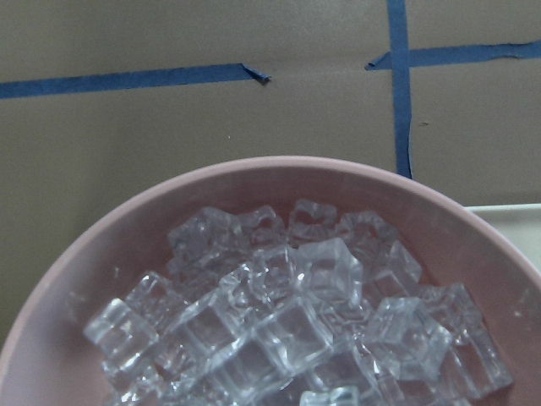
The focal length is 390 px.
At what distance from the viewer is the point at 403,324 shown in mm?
156

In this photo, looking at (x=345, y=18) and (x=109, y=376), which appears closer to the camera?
(x=109, y=376)

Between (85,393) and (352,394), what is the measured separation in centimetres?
11.4

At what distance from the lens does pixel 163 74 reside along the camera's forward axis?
23.2cm

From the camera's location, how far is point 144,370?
6.77 inches

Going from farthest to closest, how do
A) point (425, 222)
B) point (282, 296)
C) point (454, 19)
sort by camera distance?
point (454, 19) → point (282, 296) → point (425, 222)

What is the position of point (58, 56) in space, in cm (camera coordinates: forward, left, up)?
(23.6, 12.9, 8.8)

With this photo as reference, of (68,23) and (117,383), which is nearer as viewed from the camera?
(117,383)

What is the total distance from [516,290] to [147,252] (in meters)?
0.14

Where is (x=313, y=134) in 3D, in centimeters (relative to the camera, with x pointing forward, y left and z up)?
(22.5, -2.4, 3.8)

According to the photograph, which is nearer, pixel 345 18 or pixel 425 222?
pixel 425 222

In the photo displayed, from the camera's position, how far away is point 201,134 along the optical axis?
0.23 m

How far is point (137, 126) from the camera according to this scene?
0.762 feet

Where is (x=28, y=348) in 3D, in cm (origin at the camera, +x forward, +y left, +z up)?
(13.5, 8.5, -5.1)

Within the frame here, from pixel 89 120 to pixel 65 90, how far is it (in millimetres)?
24

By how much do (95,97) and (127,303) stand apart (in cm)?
13.0

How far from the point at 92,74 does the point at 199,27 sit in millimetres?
70

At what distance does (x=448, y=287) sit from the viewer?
0.16 meters

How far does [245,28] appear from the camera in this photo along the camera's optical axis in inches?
9.01

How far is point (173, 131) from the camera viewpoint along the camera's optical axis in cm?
23.1

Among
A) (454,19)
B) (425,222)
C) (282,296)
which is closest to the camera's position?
(425,222)

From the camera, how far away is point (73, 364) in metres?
0.16
